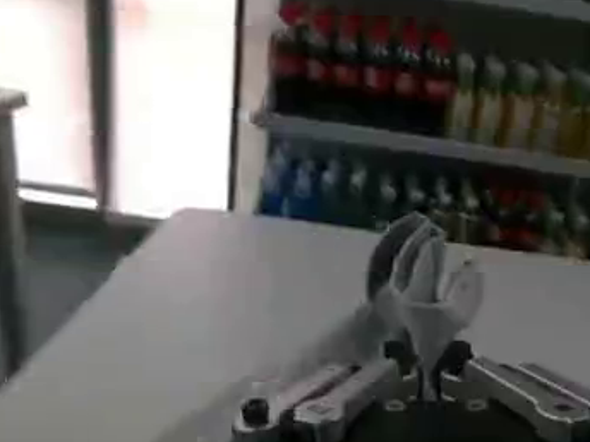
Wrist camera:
Q: Estimate, in the real 3D scene, the distance from the spot at pixel (446, 173) to the spot at pixel (395, 33). No need to be exact. Use a full sentence.
A: Going straight from the spot at pixel (446, 173) to the spot at pixel (395, 33) covers 41 centimetres.
Q: which one closer to camera, the spot at pixel (479, 86) or the spot at pixel (359, 288)? Use a full sentence.
A: For the spot at pixel (479, 86) versus the spot at pixel (359, 288), closer to the camera is the spot at pixel (359, 288).
Q: Going by depth from the camera, is the spot at pixel (446, 173) the nearer one relative to the spot at pixel (134, 208)? (Y/N)
A: Y
Q: What's the distance from my viewpoint to the spot at pixel (378, 218)? No need to be exact. Use a full sentence.
A: The distance from the camera to the spot at pixel (378, 218) is 142 centimetres.
Q: the spot at pixel (168, 406) further than 30 centimetres from cam
(Y/N)
A: Y
Q: Are the camera and the spot at pixel (395, 33) separated by more than 230 centimetres? (Y/N)
A: N
Q: How far off is the spot at pixel (359, 288) from the spot at pixel (378, 218)? No need to be exact. Use a full sentence.
A: The direct distance between the spot at pixel (378, 218) and the spot at pixel (359, 288) works out to 88 centimetres.
